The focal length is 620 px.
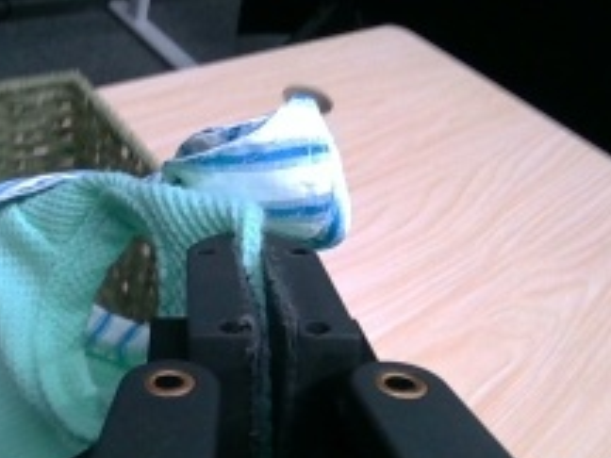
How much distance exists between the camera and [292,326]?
0.08 m

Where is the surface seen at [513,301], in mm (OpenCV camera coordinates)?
(147, 53, 479)

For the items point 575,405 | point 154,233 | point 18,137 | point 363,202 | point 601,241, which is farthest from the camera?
point 601,241

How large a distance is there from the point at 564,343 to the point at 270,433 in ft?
1.38

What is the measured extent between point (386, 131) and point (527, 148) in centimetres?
15.3

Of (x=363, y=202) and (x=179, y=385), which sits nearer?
(x=179, y=385)

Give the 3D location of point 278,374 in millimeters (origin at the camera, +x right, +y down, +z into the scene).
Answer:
(-4, 20, 84)

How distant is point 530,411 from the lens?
0.41 m

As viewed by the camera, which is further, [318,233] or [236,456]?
[318,233]

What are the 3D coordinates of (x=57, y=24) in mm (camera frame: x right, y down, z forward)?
(-779, -651, 1850)

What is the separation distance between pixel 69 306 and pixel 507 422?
1.053ft

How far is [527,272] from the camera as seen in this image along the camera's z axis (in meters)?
0.51

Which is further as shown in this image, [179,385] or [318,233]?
[318,233]

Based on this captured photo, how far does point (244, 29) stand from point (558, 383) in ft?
5.12

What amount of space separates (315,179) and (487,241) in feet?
1.36

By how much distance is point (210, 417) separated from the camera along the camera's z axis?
64 mm

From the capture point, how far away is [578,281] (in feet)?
1.71

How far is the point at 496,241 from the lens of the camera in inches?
20.73

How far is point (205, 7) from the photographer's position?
2.24 m

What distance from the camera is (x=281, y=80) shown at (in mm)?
613

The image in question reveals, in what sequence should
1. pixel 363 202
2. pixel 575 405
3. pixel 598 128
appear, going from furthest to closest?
pixel 598 128
pixel 363 202
pixel 575 405

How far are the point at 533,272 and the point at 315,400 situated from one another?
0.46 metres

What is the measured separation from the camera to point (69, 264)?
0.472 ft
